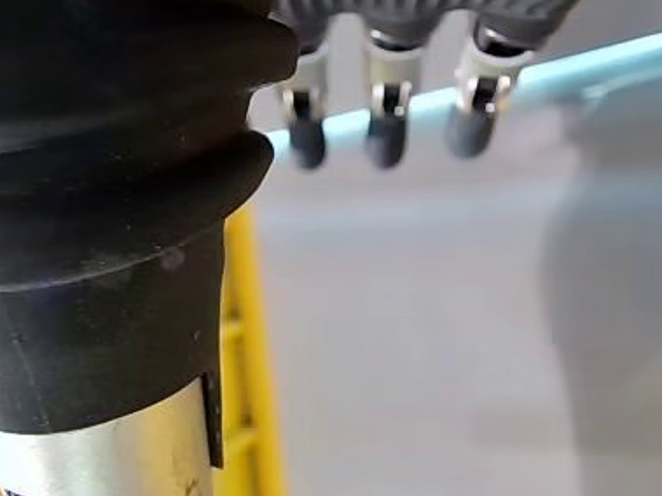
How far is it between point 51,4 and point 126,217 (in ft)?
0.06

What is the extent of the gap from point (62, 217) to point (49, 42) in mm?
15

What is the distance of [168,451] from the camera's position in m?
0.08

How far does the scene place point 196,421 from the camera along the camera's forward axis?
0.264 ft

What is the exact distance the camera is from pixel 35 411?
2.51 inches

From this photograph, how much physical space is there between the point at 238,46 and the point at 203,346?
4.1cm

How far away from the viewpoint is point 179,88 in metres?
0.05

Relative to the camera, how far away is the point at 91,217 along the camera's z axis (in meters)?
0.05

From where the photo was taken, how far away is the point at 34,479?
0.07 m

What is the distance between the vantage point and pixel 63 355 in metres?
0.06

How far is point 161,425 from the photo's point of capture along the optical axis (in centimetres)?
7.4

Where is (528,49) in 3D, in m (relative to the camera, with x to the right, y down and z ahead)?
(0.057, -0.058, 0.154)

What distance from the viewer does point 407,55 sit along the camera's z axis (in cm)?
16.3

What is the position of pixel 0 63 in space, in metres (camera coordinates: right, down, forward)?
(-0.026, -0.014, 0.040)

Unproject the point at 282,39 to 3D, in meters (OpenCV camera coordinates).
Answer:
(-0.005, -0.023, 0.057)
